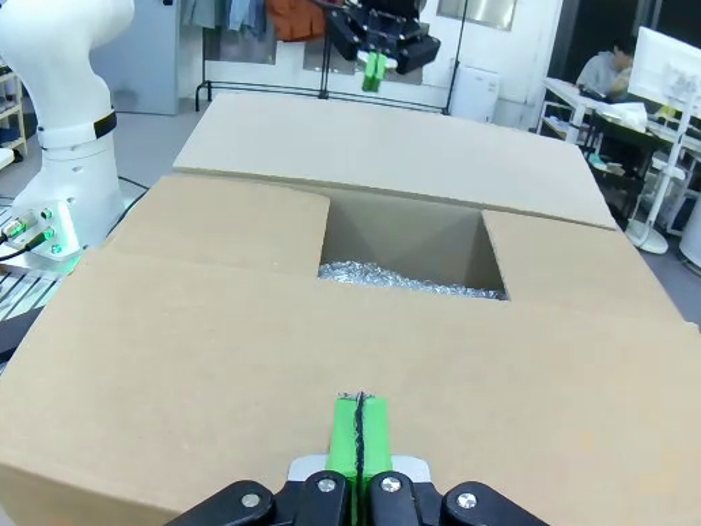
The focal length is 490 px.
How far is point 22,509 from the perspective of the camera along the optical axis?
14.6 cm

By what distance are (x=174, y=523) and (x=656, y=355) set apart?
0.779ft

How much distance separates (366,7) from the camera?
19.70 inches

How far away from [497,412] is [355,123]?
288 mm

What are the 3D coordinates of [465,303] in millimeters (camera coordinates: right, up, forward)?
(56, -19, 234)

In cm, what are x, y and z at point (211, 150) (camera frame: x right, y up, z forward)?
(-10.5, 8.6, 35.7)

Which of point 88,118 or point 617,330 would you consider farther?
point 88,118

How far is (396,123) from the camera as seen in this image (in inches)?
16.04

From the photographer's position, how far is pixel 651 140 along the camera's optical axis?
92.76 inches

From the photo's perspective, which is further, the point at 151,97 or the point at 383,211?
the point at 151,97

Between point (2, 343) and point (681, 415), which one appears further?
point (2, 343)

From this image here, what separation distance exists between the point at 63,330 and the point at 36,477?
70 millimetres

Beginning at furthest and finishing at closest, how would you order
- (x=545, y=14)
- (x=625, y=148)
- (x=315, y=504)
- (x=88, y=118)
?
(x=545, y=14)
(x=625, y=148)
(x=88, y=118)
(x=315, y=504)

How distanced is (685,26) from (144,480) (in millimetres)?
4775

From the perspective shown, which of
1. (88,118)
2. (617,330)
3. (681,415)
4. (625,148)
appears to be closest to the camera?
(681,415)

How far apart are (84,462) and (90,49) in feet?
1.914

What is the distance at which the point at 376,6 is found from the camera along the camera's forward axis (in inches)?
19.50

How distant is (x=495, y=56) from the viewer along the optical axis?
12.198 feet

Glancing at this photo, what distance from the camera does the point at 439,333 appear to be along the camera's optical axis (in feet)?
0.710

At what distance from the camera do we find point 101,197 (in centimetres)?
64.1

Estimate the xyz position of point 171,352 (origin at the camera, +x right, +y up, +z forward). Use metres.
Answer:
(-0.070, -0.035, 0.183)

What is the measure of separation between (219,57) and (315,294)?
4111 millimetres

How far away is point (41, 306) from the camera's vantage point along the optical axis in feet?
1.785
